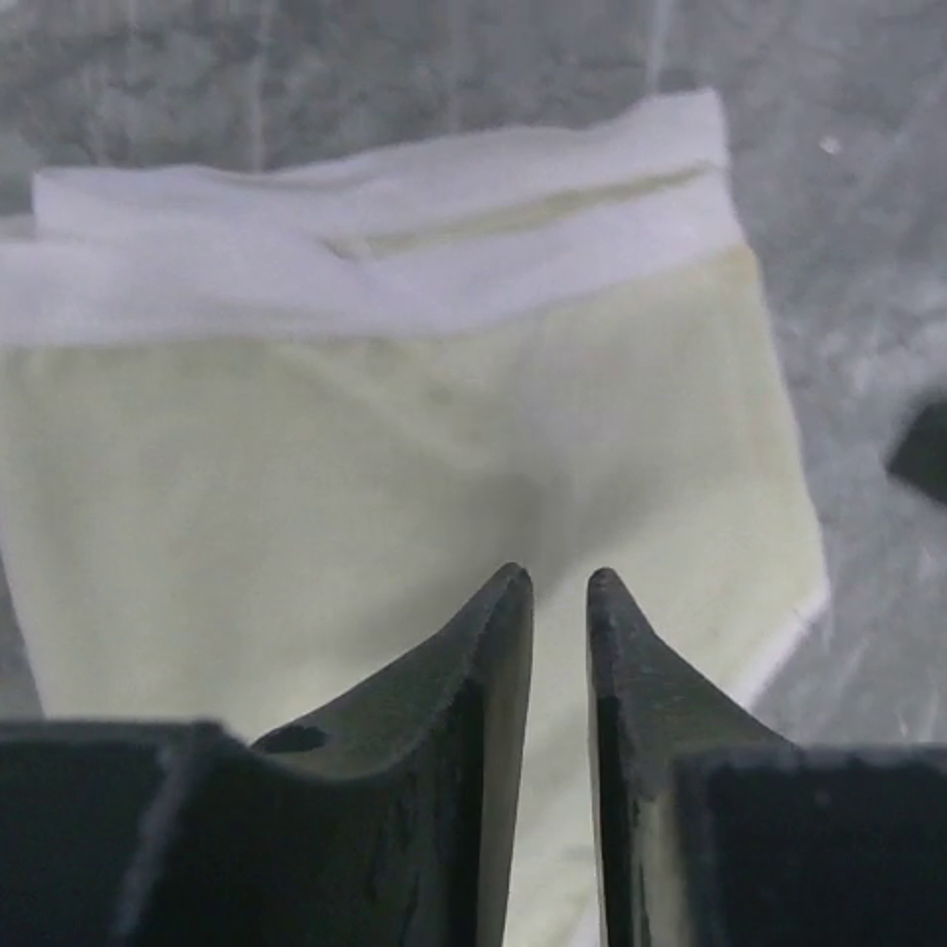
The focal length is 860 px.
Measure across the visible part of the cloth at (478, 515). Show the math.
Actual size ≈ 16.3 cm
Endpoints: (19, 623), (795, 441)
Size in pixels = sqrt((795 - 19)^2 + (623 - 441)^2) = 797 px
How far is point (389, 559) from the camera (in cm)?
16.8
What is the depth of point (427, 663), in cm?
9.7
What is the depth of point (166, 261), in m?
0.138
